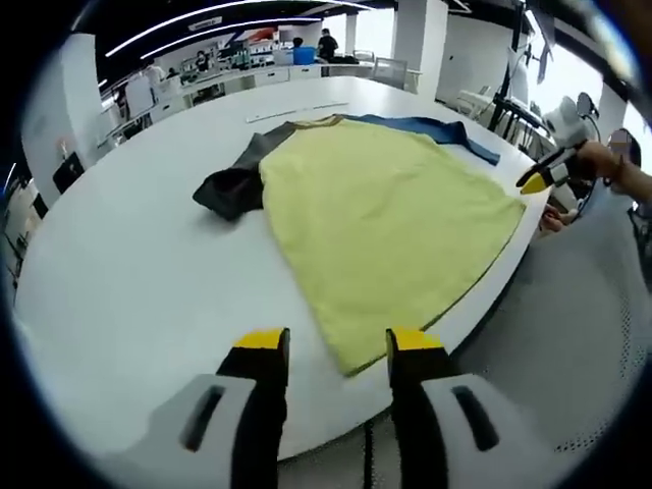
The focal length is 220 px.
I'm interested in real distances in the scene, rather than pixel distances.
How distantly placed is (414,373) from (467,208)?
26.1cm

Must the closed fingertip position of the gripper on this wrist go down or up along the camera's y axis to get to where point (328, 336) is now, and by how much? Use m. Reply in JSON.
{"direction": "down", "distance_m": 0.026}

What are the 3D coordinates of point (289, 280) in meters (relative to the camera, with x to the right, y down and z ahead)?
(-0.042, 0.037, 0.192)

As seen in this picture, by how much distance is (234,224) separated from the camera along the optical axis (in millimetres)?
234

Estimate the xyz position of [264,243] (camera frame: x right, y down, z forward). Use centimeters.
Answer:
(-7.5, 0.4, 21.7)

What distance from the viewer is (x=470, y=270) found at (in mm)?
197

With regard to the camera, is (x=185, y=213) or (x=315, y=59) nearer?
(x=185, y=213)

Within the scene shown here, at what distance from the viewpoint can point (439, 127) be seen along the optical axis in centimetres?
44.9

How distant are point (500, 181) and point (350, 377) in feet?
1.40

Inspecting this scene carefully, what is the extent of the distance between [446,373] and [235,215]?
251 mm

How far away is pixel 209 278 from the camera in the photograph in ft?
0.62

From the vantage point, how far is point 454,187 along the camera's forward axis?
0.28 m

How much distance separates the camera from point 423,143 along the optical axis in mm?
373

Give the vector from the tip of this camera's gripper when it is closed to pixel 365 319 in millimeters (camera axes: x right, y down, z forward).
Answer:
(27, 14, 43)

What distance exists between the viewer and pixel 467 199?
0.27 meters

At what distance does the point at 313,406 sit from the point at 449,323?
0.14 meters

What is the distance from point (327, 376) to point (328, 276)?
0.290 ft

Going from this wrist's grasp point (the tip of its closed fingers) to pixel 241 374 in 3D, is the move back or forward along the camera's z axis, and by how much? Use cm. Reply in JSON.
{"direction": "back", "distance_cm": 5.7}

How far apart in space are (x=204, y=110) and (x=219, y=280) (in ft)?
2.68

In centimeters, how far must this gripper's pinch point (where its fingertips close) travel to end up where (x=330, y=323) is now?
4.6

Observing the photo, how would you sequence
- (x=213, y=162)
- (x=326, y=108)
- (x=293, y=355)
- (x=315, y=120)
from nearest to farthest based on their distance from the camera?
(x=293, y=355) → (x=213, y=162) → (x=315, y=120) → (x=326, y=108)

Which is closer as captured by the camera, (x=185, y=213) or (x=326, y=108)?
(x=185, y=213)

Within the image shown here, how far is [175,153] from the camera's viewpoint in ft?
1.24

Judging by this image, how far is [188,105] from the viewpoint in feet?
5.15

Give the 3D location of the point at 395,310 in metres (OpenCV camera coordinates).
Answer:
(0.051, 0.059, 0.171)

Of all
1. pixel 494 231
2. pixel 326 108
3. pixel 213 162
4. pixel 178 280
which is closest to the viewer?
pixel 178 280
